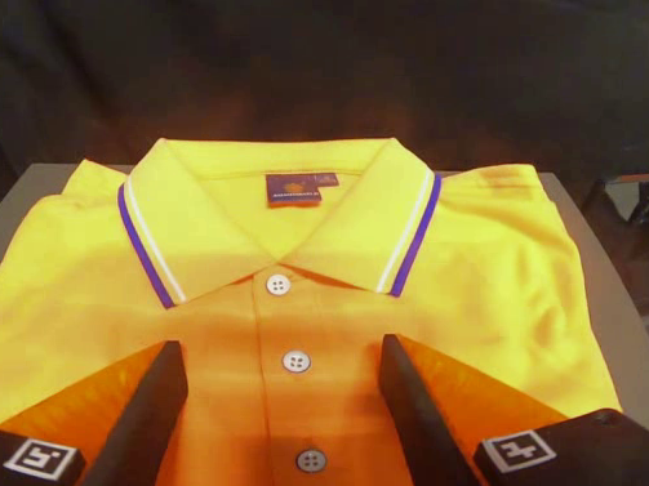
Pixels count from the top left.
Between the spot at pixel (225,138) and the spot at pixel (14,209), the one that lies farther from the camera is the spot at pixel (225,138).
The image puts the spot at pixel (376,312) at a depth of 17.5 centimeters.
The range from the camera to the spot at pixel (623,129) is 73.8 centimeters.
